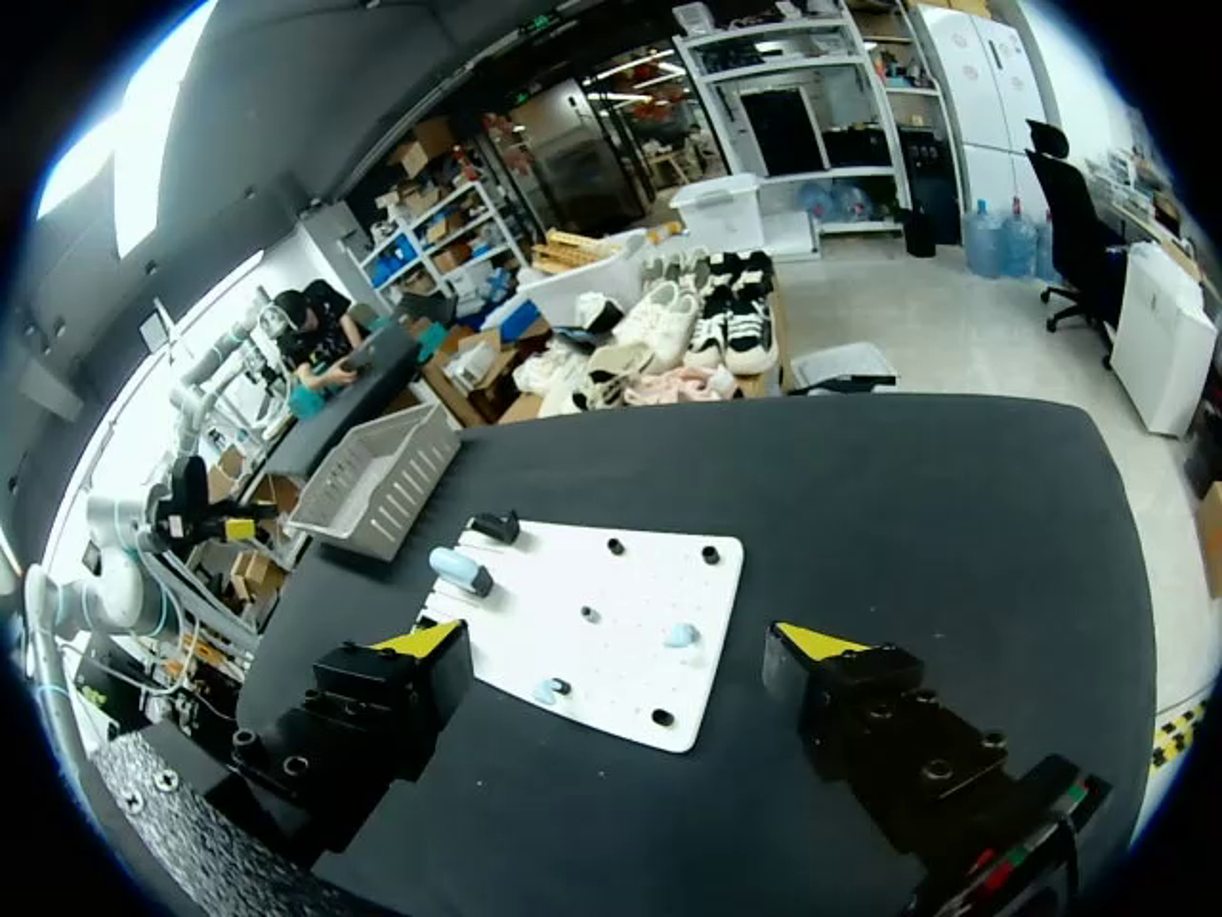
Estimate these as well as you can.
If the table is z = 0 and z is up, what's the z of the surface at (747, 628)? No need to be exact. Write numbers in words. zero centimetres
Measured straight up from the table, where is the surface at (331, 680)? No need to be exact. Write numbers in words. twenty-two centimetres
